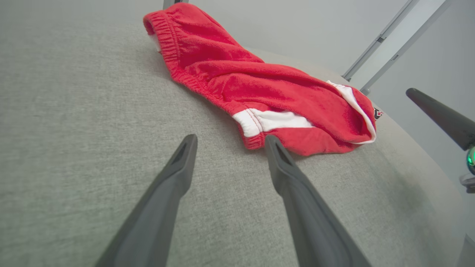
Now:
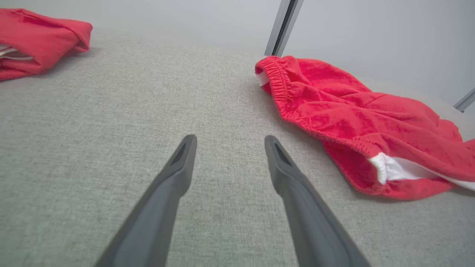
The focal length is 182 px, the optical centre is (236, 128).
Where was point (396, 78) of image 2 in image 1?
[300, 52]
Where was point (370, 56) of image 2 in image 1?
[276, 30]
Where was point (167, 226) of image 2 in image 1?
on the gripper
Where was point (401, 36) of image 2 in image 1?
[302, 10]
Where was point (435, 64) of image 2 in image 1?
[331, 38]
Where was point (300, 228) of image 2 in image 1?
on the gripper
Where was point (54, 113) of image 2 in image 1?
out of view
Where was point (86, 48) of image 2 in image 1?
out of view
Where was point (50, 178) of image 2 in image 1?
out of view
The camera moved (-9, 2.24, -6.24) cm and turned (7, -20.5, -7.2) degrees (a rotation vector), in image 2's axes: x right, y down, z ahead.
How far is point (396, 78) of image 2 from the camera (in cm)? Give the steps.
Same point in image 1: (300, 52)
Lens distortion: too large to triangulate
Depth ≈ 76.6 cm
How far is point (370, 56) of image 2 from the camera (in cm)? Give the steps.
Same point in image 1: (276, 30)
Lens distortion: too large to triangulate
Depth ≈ 70.2 cm
